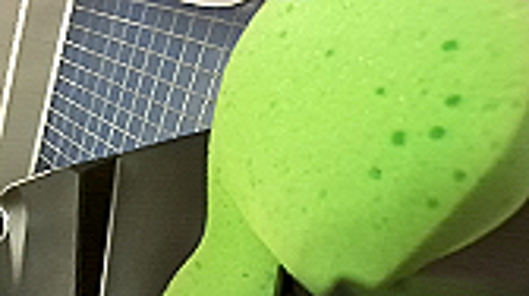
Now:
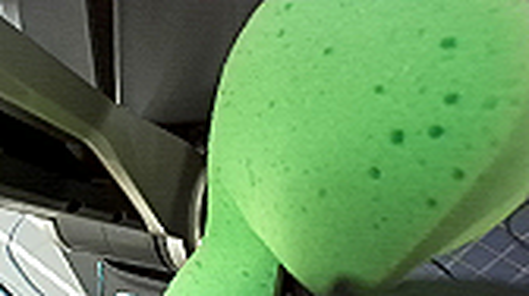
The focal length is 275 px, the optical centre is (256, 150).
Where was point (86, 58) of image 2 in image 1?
[68, 286]
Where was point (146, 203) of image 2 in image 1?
out of view
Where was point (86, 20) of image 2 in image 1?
[74, 246]
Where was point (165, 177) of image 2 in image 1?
out of view
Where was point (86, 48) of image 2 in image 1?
[70, 275]
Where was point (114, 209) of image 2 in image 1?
out of view
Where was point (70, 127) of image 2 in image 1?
out of view
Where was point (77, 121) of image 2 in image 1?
out of view
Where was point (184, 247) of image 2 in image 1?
out of view
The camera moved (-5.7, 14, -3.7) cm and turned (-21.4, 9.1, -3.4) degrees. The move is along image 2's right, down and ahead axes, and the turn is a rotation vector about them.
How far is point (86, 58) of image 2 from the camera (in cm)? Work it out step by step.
Match in image 1: (68, 286)
Lens distortion: small
Without the rotation = (68, 286) rotated by (21.4, -9.1, 3.4) degrees = (15, 170)
Disparity in y = 170 - 58 = 112 px
Pixels from centre = 170 - 150 = 20 px
Depth = (focal length * move down - pixels from centre * move ahead) / disparity = (275 * 14 - 20 * (-3.7)) / 112 = (3850 - (-74)) / 112 = 3924 / 112 = 35.0 cm
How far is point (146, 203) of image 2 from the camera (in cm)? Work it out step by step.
Match in image 1: out of view, so can't triangulate
Depth by eye ≈ 19.2 cm
